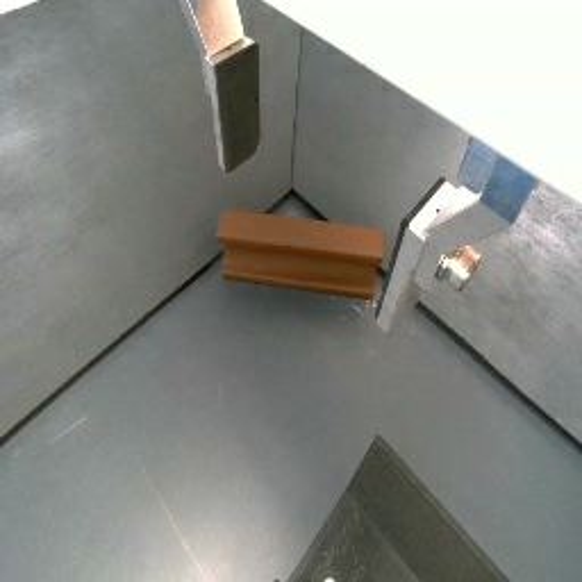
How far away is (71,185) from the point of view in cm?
29.5

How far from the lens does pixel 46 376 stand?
29.1 cm

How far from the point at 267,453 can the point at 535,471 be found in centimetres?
20.8

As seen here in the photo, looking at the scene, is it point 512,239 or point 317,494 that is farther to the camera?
point 512,239

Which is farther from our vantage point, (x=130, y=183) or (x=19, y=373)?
(x=130, y=183)

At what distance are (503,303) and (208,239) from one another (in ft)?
0.900

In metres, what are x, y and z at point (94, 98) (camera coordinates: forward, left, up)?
(0.302, 0.162, 0.125)

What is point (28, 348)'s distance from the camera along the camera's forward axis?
0.931ft

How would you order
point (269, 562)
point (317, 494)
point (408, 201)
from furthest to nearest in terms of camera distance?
point (408, 201)
point (317, 494)
point (269, 562)

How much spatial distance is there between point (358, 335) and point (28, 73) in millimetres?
318

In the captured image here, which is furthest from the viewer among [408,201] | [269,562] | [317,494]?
[408,201]

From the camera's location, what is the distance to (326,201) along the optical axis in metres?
0.387

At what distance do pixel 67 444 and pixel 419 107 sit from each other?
38.3 centimetres

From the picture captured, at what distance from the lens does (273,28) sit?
38.9 centimetres

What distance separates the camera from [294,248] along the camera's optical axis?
319mm

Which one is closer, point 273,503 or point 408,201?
point 273,503

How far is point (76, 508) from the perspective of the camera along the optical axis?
10.24 inches

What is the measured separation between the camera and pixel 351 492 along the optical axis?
0.259 m

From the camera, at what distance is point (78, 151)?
0.297m

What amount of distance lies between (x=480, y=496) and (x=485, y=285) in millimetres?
131

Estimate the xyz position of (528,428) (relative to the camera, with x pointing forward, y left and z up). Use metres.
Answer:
(0.289, -0.200, -0.083)

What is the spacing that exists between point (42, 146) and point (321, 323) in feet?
0.855

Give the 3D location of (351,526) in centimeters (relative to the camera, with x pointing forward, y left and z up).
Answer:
(24.9, -4.7, -12.3)
